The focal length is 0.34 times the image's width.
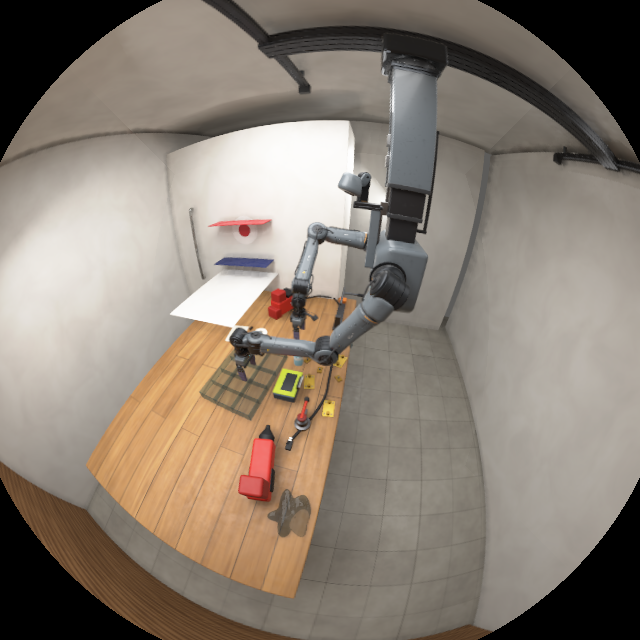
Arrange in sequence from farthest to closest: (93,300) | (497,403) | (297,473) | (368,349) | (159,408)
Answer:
1. (368,349)
2. (497,403)
3. (93,300)
4. (159,408)
5. (297,473)

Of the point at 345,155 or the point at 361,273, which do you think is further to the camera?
the point at 361,273

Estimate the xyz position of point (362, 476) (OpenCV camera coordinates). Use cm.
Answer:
(32.7, 120.5, 132.9)

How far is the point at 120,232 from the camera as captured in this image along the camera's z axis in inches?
45.16

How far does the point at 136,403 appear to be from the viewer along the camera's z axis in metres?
0.921

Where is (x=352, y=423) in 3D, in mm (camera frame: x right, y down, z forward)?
(285, 908, 1725)

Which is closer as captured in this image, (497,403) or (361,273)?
(497,403)

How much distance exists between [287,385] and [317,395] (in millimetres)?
173

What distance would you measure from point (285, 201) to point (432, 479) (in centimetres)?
252.5

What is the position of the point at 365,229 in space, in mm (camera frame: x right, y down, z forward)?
(517, -1027, 2258)

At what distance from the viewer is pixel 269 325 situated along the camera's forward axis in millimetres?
1598

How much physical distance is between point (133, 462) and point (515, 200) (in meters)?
3.395

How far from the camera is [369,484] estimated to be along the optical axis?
4.170 feet

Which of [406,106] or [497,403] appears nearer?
[406,106]

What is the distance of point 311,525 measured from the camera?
57.7 centimetres

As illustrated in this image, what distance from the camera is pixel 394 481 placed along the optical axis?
4.177ft

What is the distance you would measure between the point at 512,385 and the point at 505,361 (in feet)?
0.802

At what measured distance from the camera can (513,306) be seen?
4.416 feet

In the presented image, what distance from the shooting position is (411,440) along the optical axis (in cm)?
155.7

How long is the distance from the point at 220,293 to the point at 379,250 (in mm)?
1325

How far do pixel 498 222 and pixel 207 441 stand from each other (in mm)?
2986

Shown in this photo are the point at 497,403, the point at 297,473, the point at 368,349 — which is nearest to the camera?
the point at 297,473

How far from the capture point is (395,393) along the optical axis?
77.90 inches
